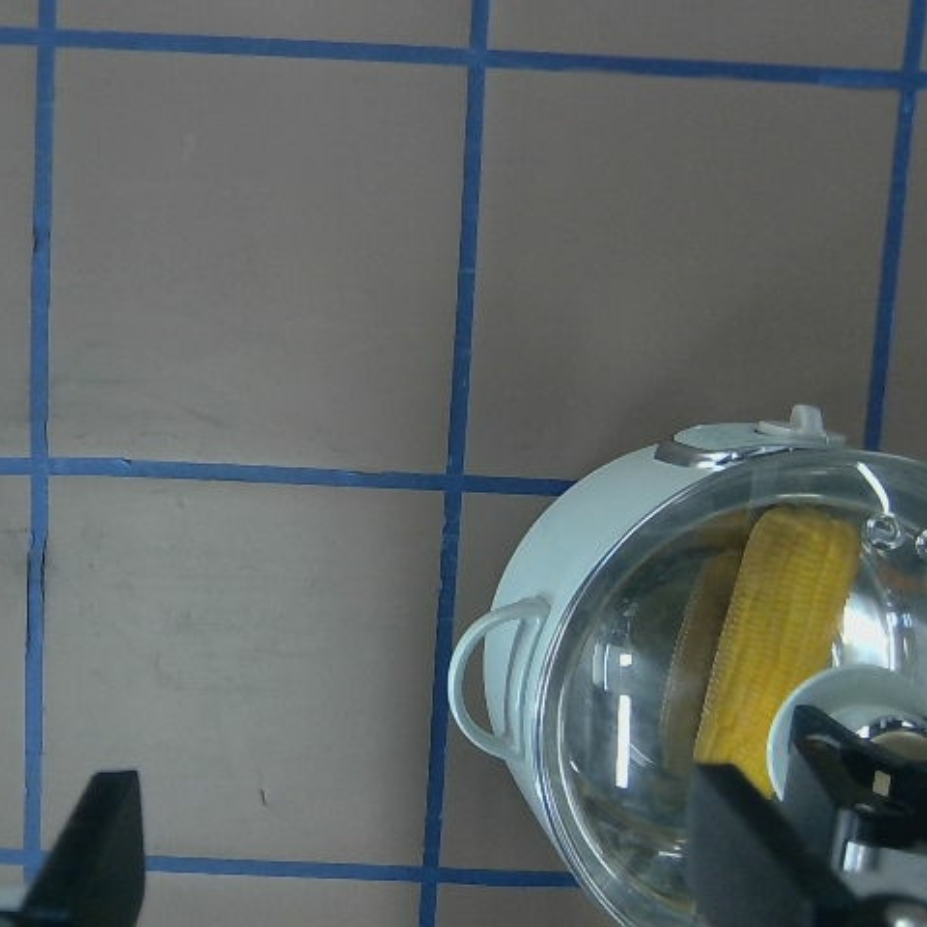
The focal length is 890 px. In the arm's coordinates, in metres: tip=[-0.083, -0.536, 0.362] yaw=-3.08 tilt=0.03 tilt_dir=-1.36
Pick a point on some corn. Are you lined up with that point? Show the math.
Corn: pixel (802, 555)
Where the gripper would land: (362, 517)
Error right in the image ≈ 0.210 m
Error up in the image ≈ -0.007 m
Image right, in the arm's axes = (cos(yaw), sin(yaw)) = (cos(-3.08), sin(-3.08)) = (-0.998, -0.062)
Image up, in the arm's axes = (-sin(yaw), cos(yaw)) = (0.062, -0.998)
Move = error right × image right + error up × image up = 0.210 × (-0.998, -0.062) + (-0.007) × (0.062, -0.998) = (-0.210, -0.006) m
New position = tip + move = (-0.083, -0.536) + (-0.210, -0.006) = (-0.293, -0.542) m
Distance to move = √((-0.210)² + (-0.006)²) = 0.210 m
Lined up (within 0.02 m)? 0.210 ≥ 0.02, so no
